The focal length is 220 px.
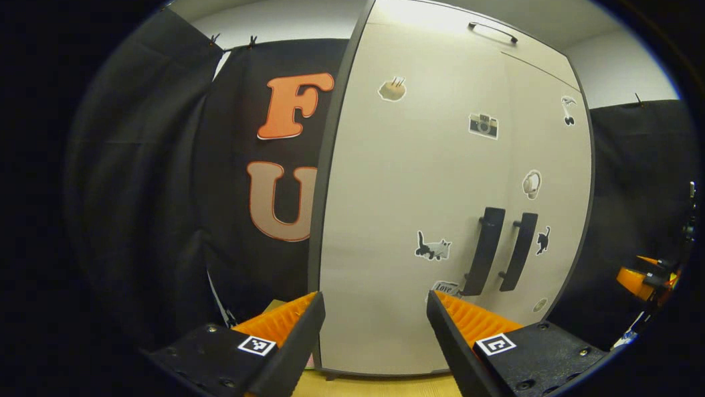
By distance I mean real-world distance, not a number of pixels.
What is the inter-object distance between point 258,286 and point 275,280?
0.104 meters

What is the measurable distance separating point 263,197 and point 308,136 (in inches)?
12.11

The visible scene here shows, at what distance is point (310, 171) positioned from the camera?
29.07 inches

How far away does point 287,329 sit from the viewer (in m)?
0.095

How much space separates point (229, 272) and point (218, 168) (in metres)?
0.506

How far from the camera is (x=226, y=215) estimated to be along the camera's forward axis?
0.774m

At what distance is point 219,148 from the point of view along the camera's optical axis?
29.11 inches

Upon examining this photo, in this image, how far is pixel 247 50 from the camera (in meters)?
0.760

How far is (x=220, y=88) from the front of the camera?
71.8cm

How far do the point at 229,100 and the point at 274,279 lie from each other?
2.946 ft

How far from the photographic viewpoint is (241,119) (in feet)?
2.465

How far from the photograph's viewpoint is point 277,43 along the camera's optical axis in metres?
0.749

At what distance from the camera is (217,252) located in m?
0.754

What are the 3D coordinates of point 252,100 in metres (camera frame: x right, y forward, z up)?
(-0.441, 0.748, 0.462)

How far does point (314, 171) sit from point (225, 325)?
3.127 feet

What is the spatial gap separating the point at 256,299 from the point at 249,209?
1.571ft

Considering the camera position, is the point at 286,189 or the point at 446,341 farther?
the point at 286,189

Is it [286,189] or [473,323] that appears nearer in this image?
[473,323]

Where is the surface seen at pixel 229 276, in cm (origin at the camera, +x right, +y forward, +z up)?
(-56.8, 78.9, -39.8)

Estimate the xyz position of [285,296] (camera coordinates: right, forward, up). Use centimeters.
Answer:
(-30.4, 80.8, -48.2)

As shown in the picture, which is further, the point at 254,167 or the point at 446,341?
the point at 254,167
